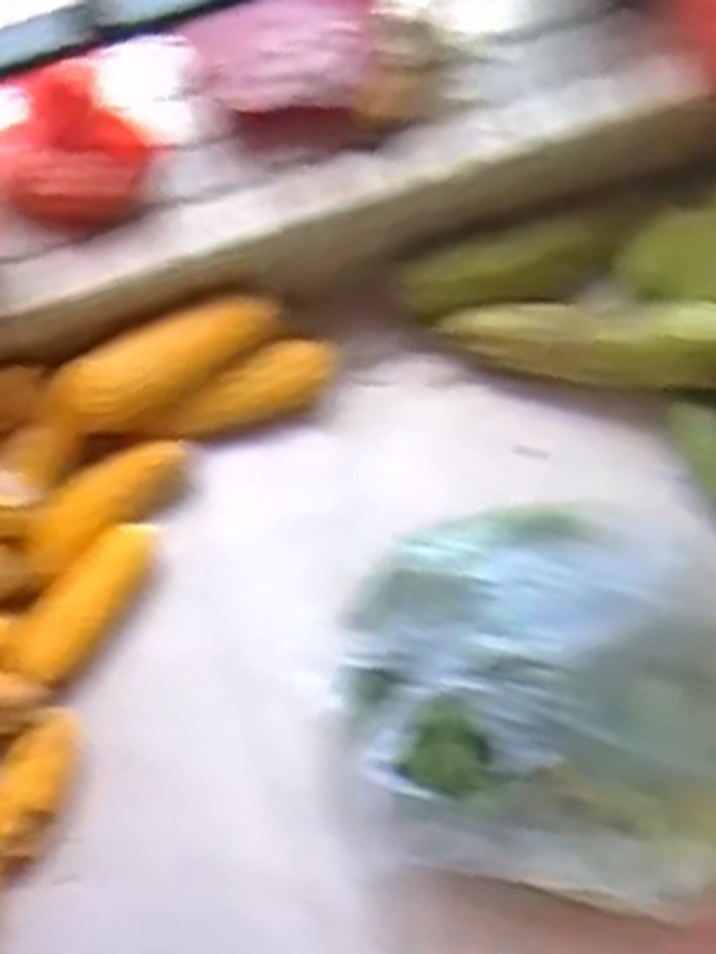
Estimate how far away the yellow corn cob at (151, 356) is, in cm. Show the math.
Edge pixels: (63, 416), (275, 302)
Actual size ≈ 20.0 cm
Size in pixels = sqrt((275 - 63)^2 + (416 - 302)^2) = 241 px
Focal length ≈ 1540 px
Distance = focal length * actual size / size in pixels = 1540 * 20.0 / 241 = 127.8 cm
